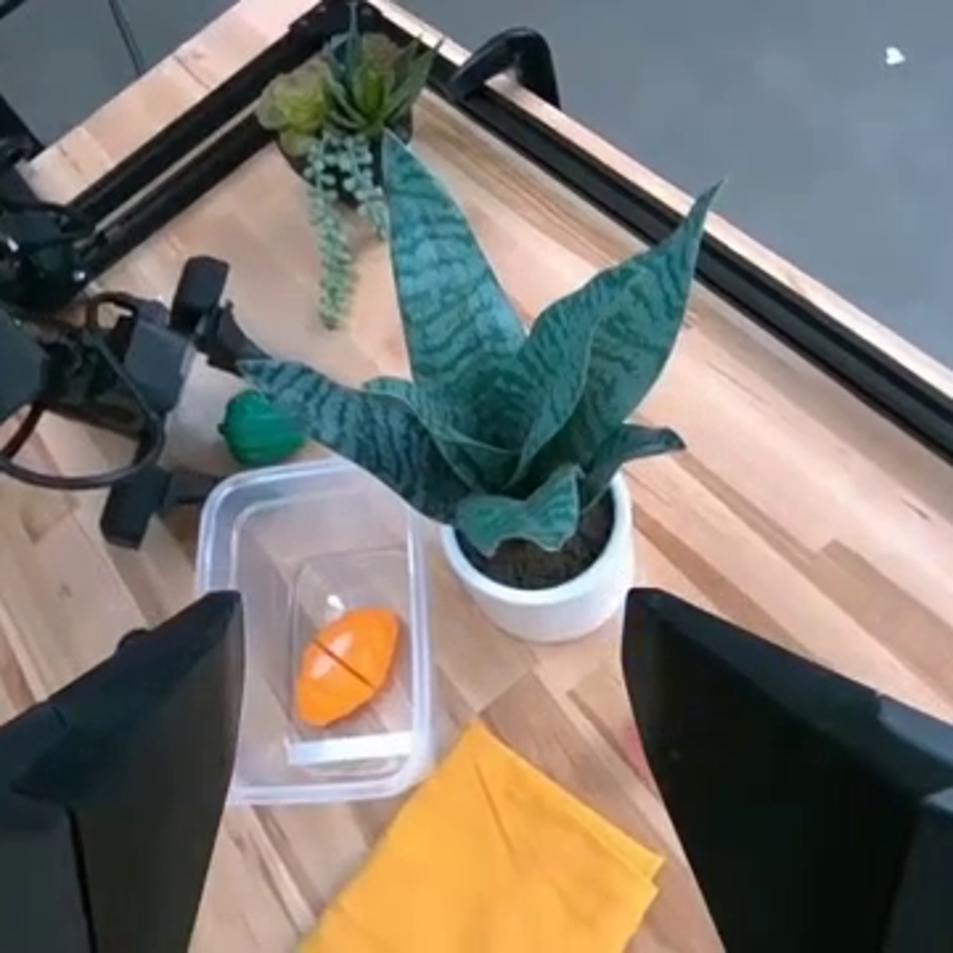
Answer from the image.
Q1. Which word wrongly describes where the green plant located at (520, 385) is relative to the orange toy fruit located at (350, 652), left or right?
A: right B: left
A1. B

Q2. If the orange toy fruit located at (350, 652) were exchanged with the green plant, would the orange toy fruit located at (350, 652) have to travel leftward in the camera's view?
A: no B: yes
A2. A

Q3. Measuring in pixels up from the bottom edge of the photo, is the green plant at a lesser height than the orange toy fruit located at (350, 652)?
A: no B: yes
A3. A

